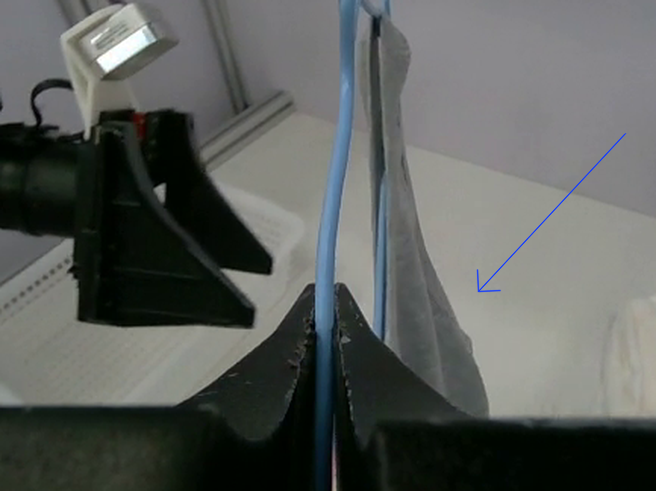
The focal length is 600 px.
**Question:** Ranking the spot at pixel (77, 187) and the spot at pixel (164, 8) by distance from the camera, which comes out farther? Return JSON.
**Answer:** {"value": "spot at pixel (164, 8)"}

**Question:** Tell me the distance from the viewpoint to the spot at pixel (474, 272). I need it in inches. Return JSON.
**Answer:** {"value_in": 29.0}

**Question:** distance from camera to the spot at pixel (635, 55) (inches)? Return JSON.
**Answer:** {"value_in": 25.3}

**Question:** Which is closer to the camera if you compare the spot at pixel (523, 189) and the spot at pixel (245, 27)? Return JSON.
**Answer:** {"value": "spot at pixel (523, 189)"}

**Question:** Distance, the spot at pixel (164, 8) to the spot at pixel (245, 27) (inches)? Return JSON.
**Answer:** {"value_in": 5.7}

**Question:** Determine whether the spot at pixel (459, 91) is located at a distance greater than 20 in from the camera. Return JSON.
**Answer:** {"value": true}

